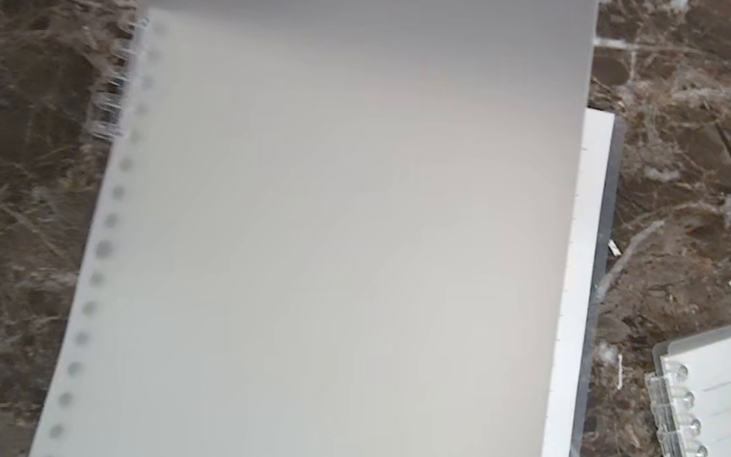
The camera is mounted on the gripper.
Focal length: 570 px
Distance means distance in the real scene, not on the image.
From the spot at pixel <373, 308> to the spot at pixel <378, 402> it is 3.2 centimetres.
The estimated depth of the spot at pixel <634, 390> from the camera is 20.4 centimetres.
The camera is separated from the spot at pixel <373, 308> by 21.9 centimetres.
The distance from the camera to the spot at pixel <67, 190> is 24.2 centimetres.
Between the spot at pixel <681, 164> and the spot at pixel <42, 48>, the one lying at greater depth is the spot at pixel <42, 48>.
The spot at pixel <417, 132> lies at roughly 22.5 centimetres from the camera.
